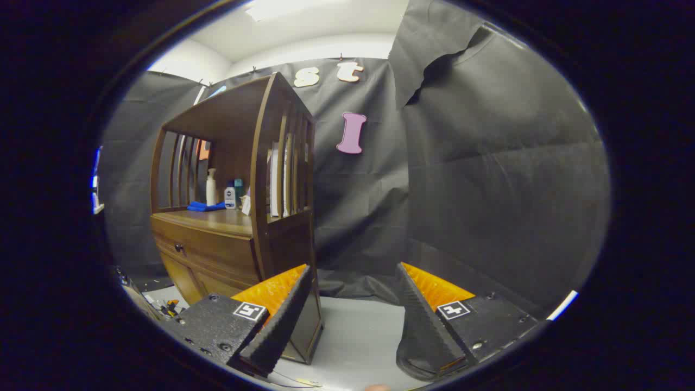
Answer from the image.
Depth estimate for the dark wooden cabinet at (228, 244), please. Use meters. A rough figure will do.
0.26

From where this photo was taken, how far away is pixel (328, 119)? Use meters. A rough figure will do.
1.00

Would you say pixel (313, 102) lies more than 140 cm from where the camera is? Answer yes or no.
No

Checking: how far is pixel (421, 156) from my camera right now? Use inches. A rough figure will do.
29

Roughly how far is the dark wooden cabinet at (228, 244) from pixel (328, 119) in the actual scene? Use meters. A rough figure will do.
1.00

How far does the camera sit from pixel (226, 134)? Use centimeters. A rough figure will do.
60

